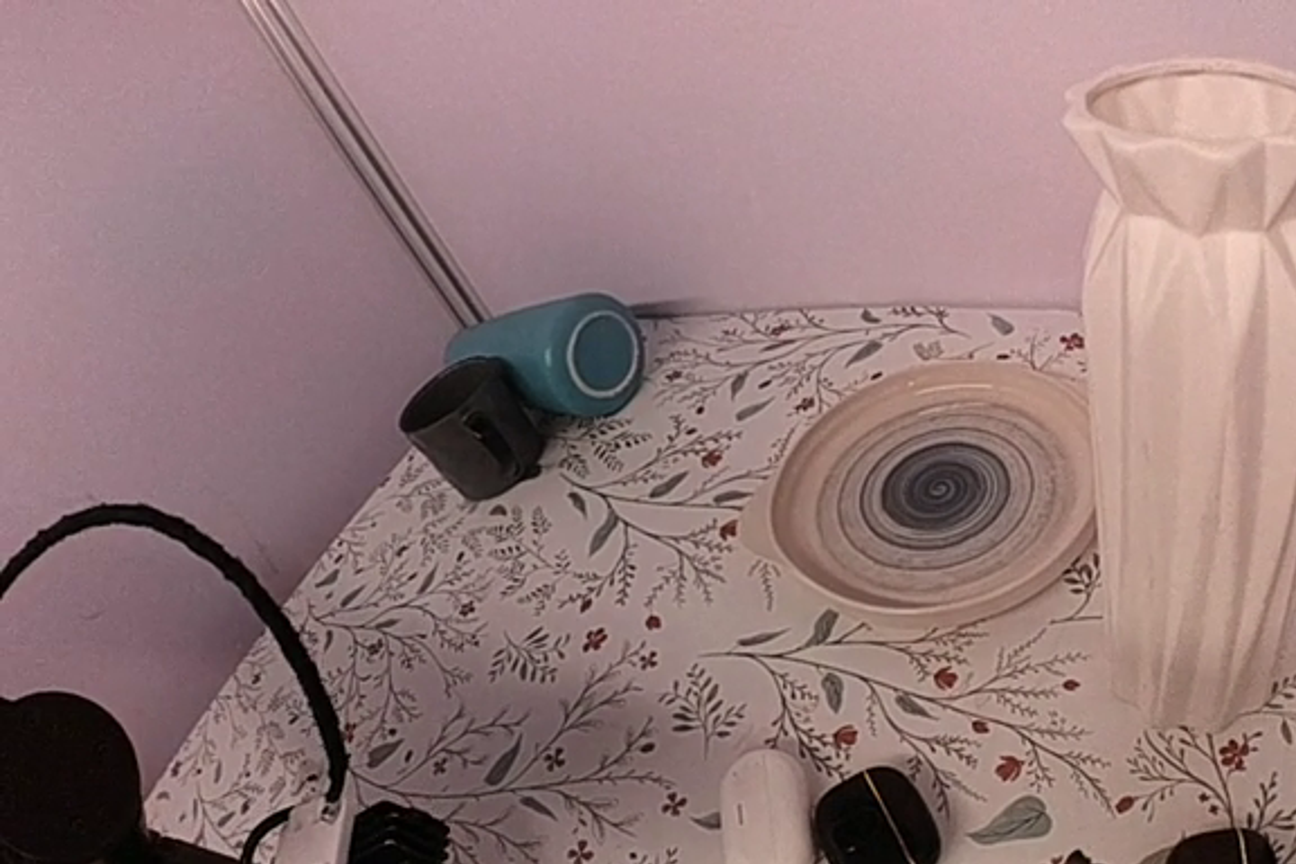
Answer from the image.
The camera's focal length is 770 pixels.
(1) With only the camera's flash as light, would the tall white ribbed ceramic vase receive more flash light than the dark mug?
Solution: Yes.
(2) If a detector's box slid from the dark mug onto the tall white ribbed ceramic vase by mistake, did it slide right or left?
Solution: Right.
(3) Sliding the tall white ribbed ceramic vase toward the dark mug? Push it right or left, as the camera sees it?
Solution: Left.
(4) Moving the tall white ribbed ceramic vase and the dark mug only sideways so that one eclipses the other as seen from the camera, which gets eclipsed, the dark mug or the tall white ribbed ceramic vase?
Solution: The dark mug.
